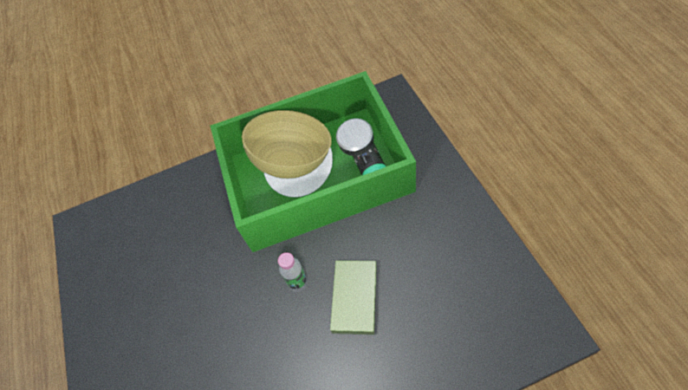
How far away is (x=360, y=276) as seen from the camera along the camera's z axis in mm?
1026

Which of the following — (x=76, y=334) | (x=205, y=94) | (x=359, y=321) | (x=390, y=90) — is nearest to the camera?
(x=359, y=321)

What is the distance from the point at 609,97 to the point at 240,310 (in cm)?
174.7

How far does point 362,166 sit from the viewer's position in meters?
1.14

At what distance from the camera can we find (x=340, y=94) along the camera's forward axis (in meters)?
1.22

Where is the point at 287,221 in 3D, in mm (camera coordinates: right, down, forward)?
(-122, 57, 1060)

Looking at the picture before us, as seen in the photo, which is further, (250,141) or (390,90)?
(390,90)

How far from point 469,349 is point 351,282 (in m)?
0.26

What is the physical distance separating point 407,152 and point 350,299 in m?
0.33

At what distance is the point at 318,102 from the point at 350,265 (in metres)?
0.42

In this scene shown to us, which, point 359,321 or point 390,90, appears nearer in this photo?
point 359,321

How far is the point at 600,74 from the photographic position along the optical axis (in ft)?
6.84

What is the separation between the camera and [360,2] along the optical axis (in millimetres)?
2537

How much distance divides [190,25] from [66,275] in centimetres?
183.8

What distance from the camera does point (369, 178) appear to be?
1.04 metres

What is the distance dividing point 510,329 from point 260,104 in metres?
1.61

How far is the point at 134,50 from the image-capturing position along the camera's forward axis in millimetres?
2562

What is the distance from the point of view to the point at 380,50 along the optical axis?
7.640 ft

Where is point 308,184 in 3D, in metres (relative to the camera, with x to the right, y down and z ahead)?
(-0.084, -0.026, 1.177)

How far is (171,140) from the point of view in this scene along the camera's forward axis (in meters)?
2.19

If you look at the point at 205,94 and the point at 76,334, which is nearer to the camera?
the point at 76,334

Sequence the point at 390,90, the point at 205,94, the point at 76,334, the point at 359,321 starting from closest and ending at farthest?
the point at 359,321 → the point at 76,334 → the point at 390,90 → the point at 205,94

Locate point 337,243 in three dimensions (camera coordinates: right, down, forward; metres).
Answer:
(-0.015, 0.109, 1.099)
